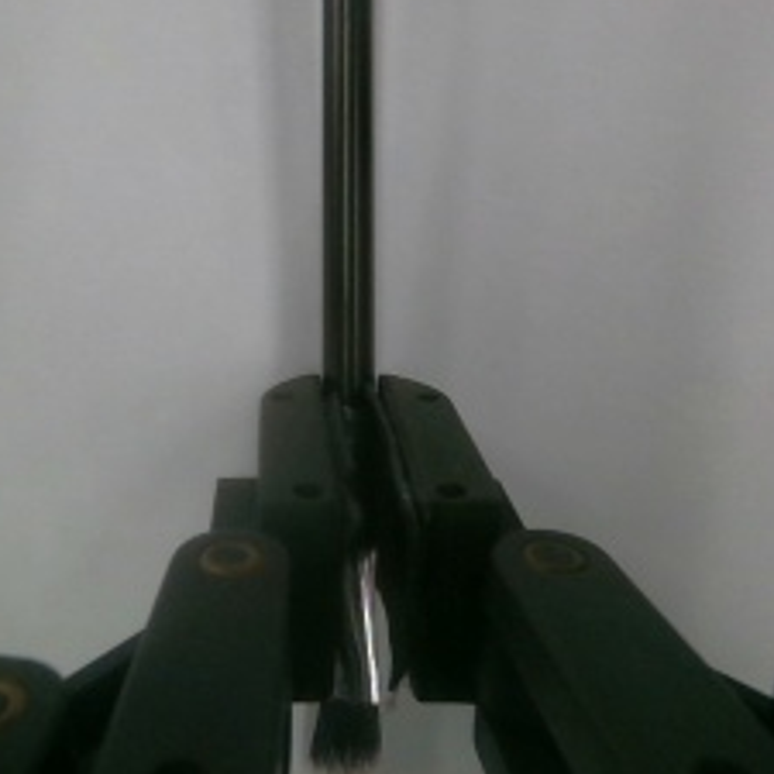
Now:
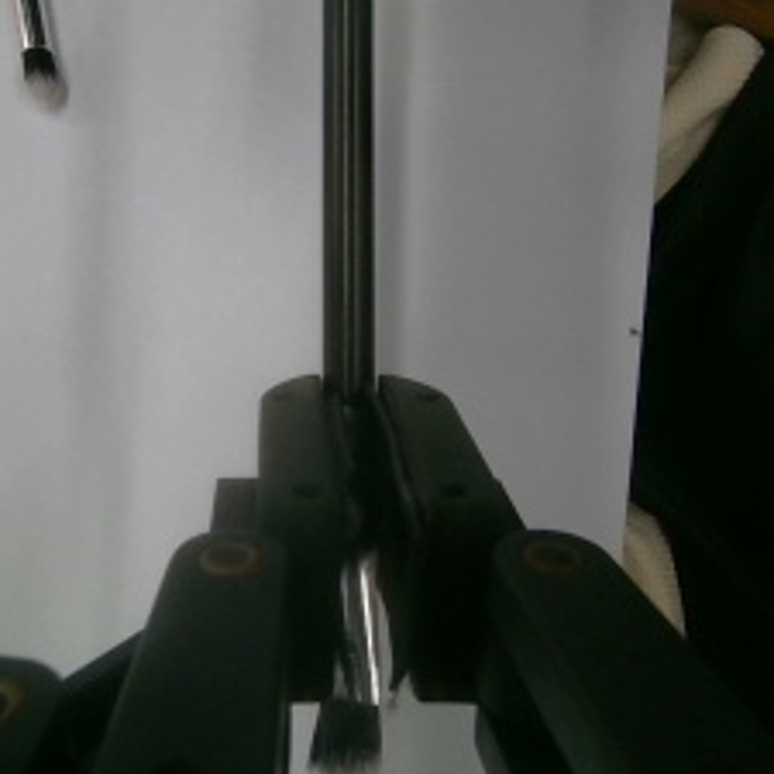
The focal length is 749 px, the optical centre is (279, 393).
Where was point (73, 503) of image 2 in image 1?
[406, 159]
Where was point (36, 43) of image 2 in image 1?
out of view
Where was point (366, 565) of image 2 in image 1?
moved
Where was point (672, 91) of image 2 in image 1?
out of view
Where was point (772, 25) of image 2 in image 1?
out of view
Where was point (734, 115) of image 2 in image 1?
out of view
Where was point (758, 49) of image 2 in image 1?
out of view
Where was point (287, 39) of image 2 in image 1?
out of view
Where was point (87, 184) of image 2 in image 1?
out of view
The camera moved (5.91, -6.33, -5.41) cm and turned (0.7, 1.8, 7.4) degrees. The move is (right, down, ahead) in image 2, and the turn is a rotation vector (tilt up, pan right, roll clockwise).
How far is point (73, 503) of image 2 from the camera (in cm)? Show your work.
Match in image 1: (406, 159)
Lens distortion: small
Corrected for the turn = (406, 159) rotated by (-0.7, -1.8, -7.4) degrees = (351, 157)
Shift in y = 157 - 503 = -346 px
Pixels from centre = 157 - 393 = -236 px
Depth = (focal length * move down - pixels from centre * move ahead) / shift = (749 * (-6.33) - (-236) * (-5.41)) / (-346) = (-4741.17 - 1276.76) / (-346) = -6017.93 / (-346) = 17.4 cm
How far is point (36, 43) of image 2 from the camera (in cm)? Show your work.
Match in image 1: out of view, so can't triangulate
Estimated depth ~ 18.0 cm
